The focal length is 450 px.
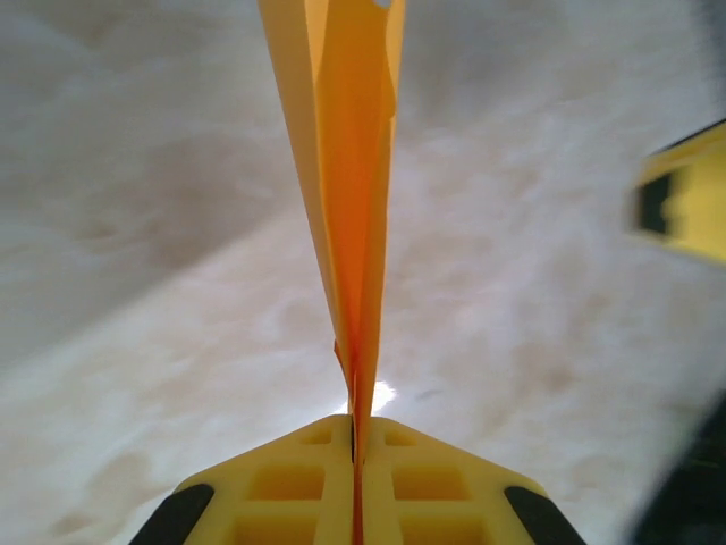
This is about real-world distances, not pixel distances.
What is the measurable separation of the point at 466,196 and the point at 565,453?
0.661 ft

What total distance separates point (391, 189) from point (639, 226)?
13.2cm

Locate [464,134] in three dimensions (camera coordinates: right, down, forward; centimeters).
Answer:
(6.7, -8.7, 27.5)

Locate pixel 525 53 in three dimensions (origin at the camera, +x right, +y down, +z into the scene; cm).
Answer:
(11.6, -15.2, 30.2)

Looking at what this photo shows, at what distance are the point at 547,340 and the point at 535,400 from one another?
0.042 m

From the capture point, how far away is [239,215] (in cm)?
20.7

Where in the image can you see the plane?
(353, 169)

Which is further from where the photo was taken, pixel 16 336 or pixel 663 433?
pixel 663 433

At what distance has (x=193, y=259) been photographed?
0.648 ft

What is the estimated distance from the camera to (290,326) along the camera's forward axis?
0.219m

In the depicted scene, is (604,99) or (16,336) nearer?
(16,336)

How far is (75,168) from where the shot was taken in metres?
0.176

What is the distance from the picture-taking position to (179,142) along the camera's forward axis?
0.195 meters

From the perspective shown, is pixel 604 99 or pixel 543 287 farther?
pixel 604 99

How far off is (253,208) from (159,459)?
0.118 metres

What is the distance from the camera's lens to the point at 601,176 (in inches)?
13.50

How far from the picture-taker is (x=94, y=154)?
0.586 ft

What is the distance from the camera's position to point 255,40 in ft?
0.692
